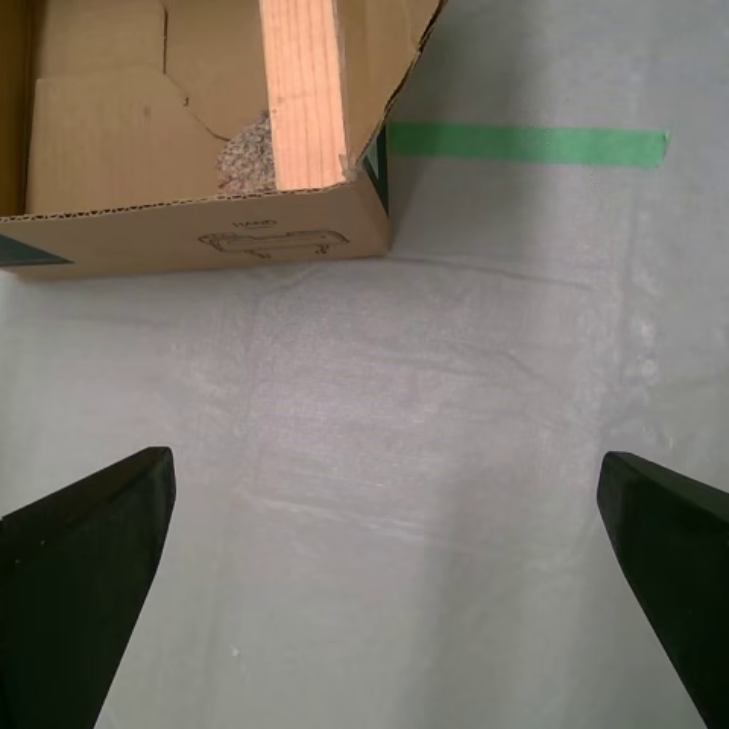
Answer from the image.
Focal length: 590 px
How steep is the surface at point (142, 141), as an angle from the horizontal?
3°
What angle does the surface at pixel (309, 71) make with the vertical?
86°
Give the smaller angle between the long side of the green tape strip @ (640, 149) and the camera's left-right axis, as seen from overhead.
9°
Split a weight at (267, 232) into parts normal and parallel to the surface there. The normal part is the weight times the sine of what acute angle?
2°
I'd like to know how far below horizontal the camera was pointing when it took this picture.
78°
